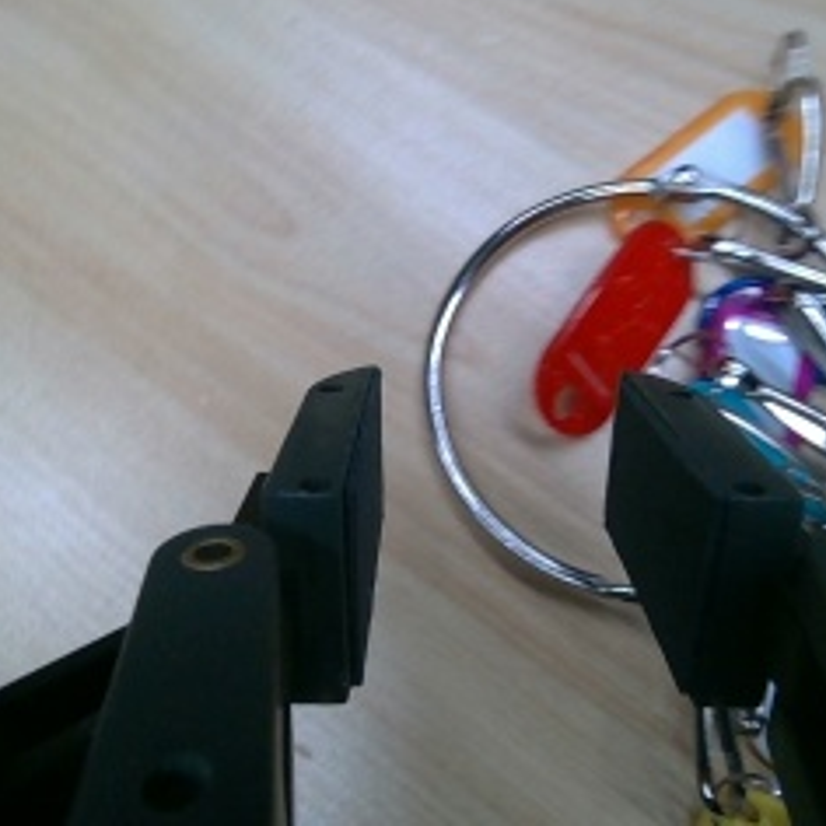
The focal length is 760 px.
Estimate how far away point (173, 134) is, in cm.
17.1
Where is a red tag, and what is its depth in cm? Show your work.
Location: (635, 299)
Endpoints: (550, 421), (680, 235)
Apparent size = sqrt((680 - 550)^2 + (421 - 235)^2) = 227 px
Real size ≈ 4.5 cm
Depth = focal length * real size / apparent size = 760 * 4.5 / 227 = 15.1 cm
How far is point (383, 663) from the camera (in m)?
0.14
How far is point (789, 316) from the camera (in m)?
0.15
